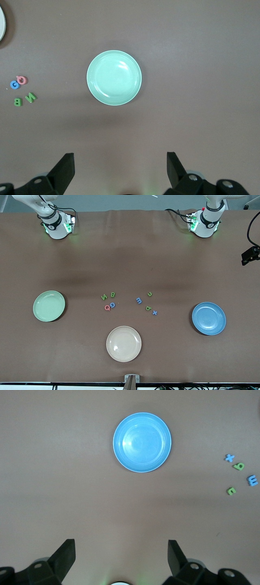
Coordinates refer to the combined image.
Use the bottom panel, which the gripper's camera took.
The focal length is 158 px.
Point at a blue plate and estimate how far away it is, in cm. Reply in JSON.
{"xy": [142, 442], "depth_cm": 55.6}
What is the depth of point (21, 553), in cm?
68.4
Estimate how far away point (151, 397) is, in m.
0.528
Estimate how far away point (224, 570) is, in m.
0.101
